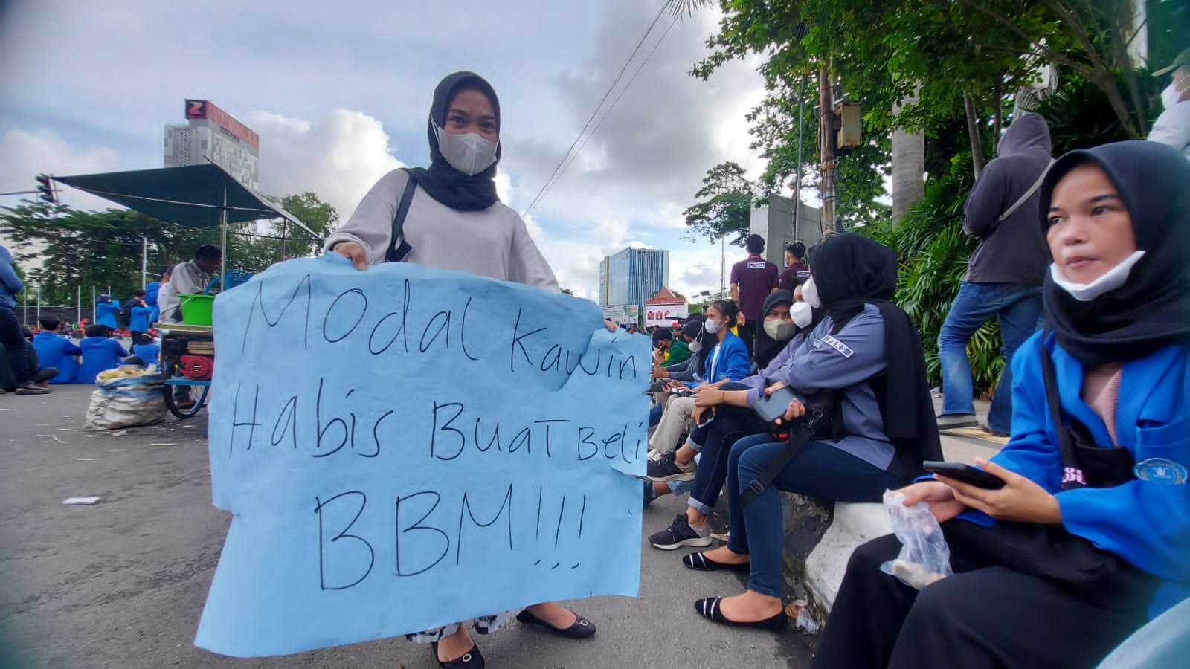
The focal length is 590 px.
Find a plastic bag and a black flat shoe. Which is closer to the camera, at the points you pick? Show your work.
Plastic bag: at (916, 543), depth ~ 89.2 cm
Black flat shoe: at (719, 617), depth ~ 143.0 cm
Depths: 89.2 < 143.0
Closer to the camera: plastic bag
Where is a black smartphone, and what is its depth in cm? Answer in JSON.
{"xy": [964, 474], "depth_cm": 88.2}
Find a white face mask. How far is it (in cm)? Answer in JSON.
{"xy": [1100, 282], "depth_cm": 82.5}
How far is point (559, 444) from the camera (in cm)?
110.9
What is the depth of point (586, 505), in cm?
111.4
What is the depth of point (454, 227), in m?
1.232
